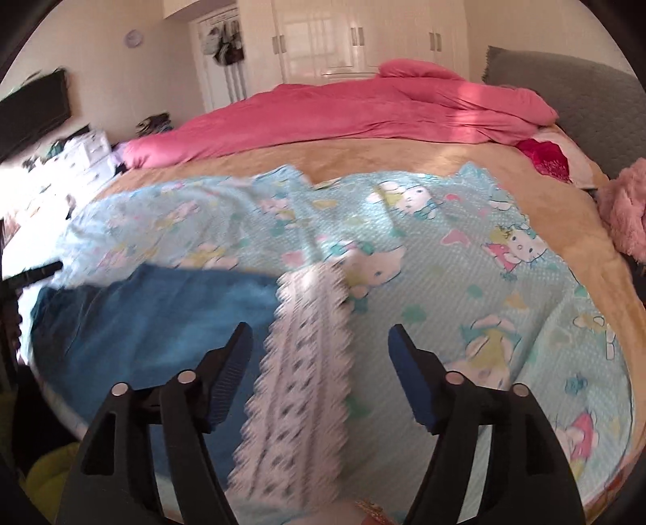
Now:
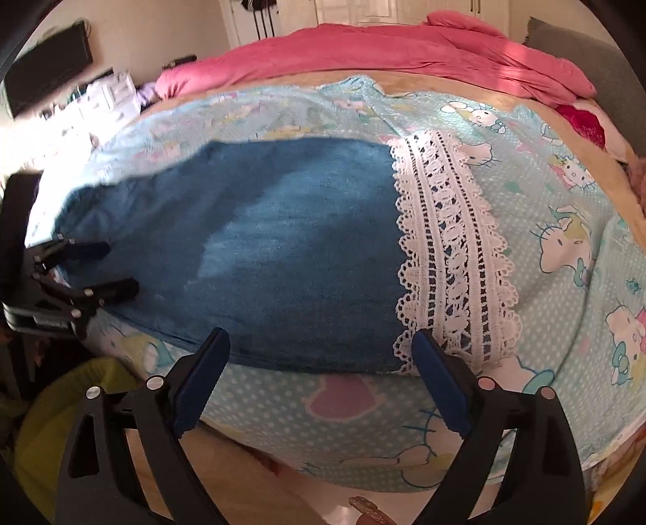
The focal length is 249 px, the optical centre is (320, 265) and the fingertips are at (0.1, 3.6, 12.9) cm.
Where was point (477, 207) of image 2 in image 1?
[331, 371]
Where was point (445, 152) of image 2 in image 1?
[323, 294]
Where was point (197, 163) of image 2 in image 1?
[132, 289]
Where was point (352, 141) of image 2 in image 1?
[248, 278]
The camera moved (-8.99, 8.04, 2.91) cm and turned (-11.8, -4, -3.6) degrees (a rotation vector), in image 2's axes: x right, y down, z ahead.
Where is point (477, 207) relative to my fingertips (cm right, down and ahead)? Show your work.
In image 1: (331, 371)
Lens distortion: too large to triangulate
Depth ~ 14.0 cm
Right of the camera ~ 10.6 cm
Down from the camera ~ -3.9 cm
Offset = (right, down, depth) - fingertips = (10.6, -3.9, 14.0) - (0.1, 3.6, 12.9) = (10.5, -7.5, 1.1) cm
Between the fingers? no
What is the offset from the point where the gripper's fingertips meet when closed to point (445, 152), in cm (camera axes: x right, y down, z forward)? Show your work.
In image 1: (323, 294)
Lens distortion: too large to triangulate
Depth ~ 17.5 cm
Right of the camera ~ 10.5 cm
Down from the camera ~ -9.5 cm
Offset = (right, down, depth) - fingertips = (10.5, -9.5, 17.5) - (0.1, 3.6, 12.9) = (10.4, -13.1, 4.6) cm
Between the fingers? no
